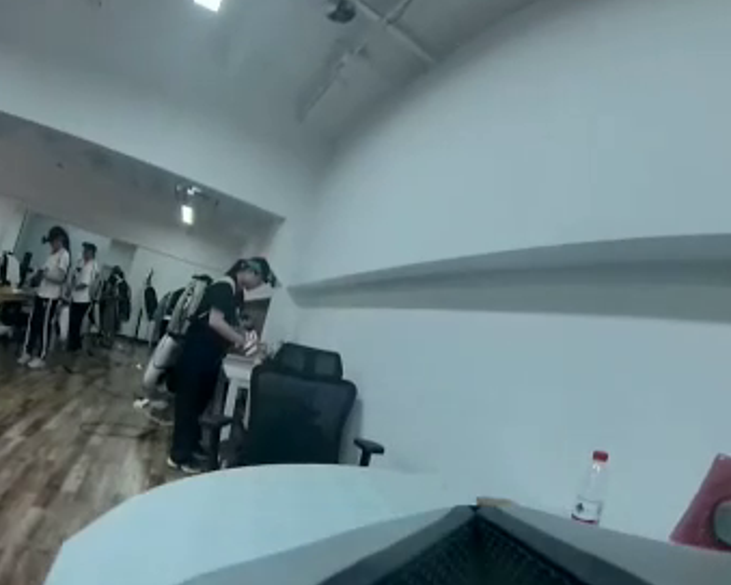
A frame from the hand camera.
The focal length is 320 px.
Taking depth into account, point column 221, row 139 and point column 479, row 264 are 2.83 m apart.
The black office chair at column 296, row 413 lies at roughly 1.53 m from the camera.
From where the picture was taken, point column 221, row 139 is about 2.97 m away.
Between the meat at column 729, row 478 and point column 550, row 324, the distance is 0.88 m.
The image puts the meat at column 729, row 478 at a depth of 0.09 m.
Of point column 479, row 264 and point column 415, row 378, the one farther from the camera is point column 415, row 378.
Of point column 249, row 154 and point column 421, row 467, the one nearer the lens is point column 421, row 467.
